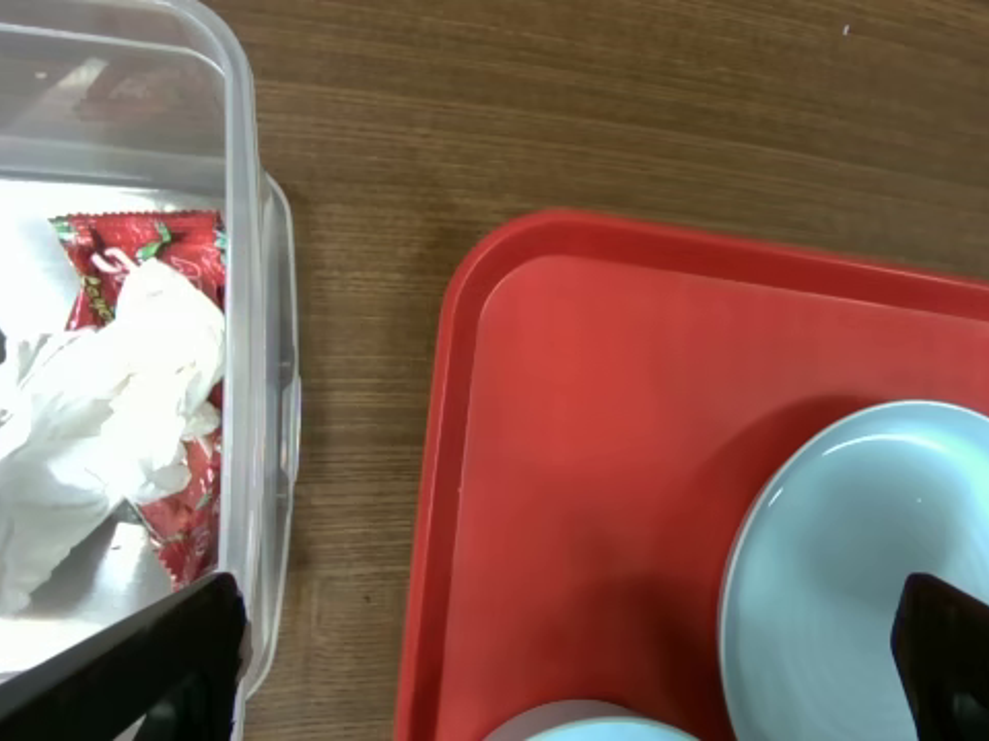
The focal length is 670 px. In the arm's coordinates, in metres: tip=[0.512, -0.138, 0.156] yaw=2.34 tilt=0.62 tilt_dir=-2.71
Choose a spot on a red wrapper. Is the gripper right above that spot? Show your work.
Red wrapper: at (114, 239)
Going straight down, the gripper lands at: (473, 515)
Gap right in the image: about -0.120 m
Gap up in the image: about 0.089 m
Image right, in the arm's axes = (cos(yaw), sin(yaw)) = (cos(2.34), sin(2.34)) = (-0.696, 0.718)
Image up, in the arm's axes = (-sin(yaw), cos(yaw)) = (-0.718, -0.696)
Move = gap right * image right + gap up * image up = -0.120 * (-0.696, 0.718) + 0.089 * (-0.718, -0.696) = (0.020, -0.148) m
Goal = tip + move = (0.512, -0.138) + (0.020, -0.148) = (0.532, -0.286) m
Length of the move = sqrt(0.020^2 + (-0.148)^2) = 0.149 m
Lined up (within 0.02 m)? 0.149 >= 0.02, so no
